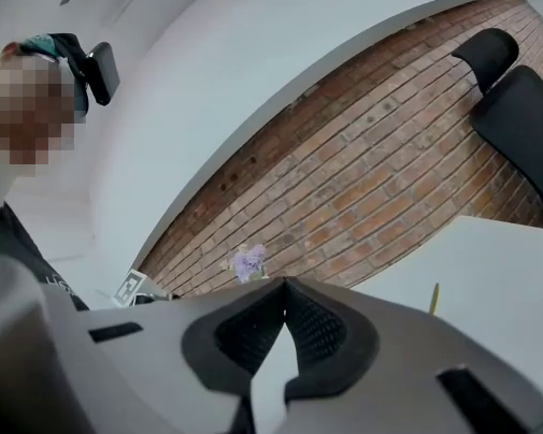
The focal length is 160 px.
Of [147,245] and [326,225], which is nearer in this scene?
[326,225]

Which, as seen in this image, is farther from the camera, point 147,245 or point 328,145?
point 147,245

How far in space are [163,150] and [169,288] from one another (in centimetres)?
97.0

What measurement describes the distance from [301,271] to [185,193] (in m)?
0.62

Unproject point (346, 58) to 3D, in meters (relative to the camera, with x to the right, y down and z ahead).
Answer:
(0.274, -0.589, 0.400)

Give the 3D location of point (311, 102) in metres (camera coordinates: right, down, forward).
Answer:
(0.153, -0.451, 0.535)

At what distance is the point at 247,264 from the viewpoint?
1.719 ft

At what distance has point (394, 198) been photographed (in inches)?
17.95

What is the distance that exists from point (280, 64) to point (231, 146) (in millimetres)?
359

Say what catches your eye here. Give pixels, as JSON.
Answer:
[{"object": "black office chair", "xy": [541, 138]}]

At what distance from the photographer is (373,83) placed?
421 millimetres

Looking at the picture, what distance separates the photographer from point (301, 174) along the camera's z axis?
0.59 metres

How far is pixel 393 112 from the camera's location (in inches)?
16.28

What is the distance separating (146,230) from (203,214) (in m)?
0.41

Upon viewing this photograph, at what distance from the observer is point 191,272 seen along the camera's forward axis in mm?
932

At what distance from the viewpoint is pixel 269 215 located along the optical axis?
0.67 meters

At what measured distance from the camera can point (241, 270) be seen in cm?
52.4

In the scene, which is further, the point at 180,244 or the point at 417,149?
the point at 180,244
